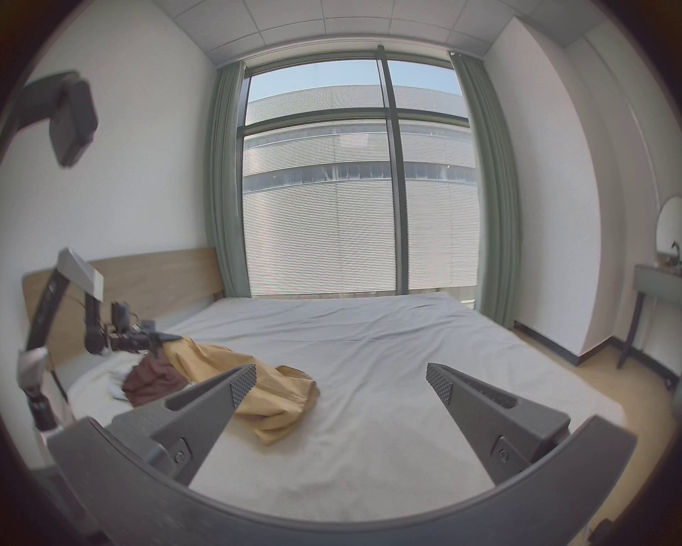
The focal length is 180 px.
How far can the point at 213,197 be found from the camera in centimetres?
135.7

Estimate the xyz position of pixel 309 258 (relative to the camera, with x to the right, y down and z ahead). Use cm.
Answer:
(-27.2, -13.3, 159.9)

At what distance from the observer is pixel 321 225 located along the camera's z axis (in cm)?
155.6

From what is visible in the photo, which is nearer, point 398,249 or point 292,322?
point 292,322

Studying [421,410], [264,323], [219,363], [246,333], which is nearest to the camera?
[421,410]

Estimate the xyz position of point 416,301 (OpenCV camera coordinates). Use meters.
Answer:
(0.543, 0.203, 1.257)

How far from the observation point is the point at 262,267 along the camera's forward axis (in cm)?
162.1

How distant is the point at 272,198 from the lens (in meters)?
1.539

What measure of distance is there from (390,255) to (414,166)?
80.5cm

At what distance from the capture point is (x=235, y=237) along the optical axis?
143.0cm

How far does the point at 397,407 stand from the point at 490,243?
1.516 m

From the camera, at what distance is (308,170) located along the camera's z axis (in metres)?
1.490

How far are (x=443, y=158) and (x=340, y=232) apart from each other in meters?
1.161

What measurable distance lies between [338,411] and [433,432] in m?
0.249

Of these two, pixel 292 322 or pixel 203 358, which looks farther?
pixel 292 322

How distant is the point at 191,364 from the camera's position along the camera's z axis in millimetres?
367

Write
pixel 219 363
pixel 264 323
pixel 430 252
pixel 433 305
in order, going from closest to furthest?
pixel 219 363
pixel 264 323
pixel 433 305
pixel 430 252

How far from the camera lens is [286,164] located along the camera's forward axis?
4.882ft

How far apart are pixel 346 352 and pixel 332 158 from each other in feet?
5.059

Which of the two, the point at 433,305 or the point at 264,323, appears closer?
the point at 264,323

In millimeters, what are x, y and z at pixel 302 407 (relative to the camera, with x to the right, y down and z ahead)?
(-94, 329, 384)

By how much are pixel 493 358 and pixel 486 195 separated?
1.349m

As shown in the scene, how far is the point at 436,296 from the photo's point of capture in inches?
51.95
